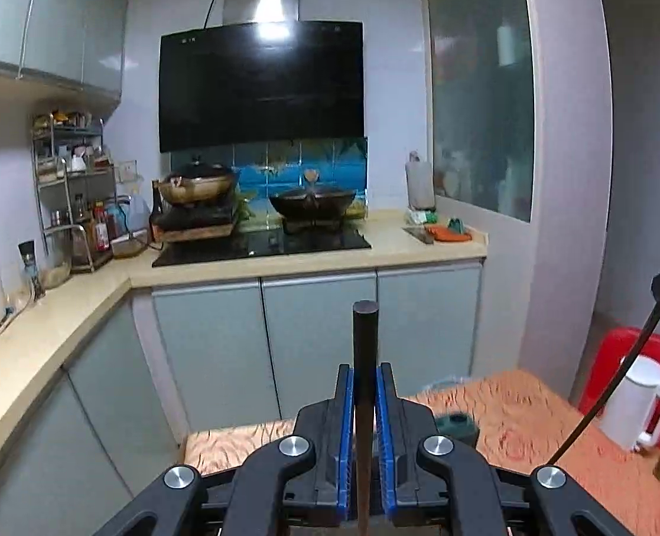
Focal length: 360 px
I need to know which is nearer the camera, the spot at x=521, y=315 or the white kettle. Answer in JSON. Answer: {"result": "white kettle"}
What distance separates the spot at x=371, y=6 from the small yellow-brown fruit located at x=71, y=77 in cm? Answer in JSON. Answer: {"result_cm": null}
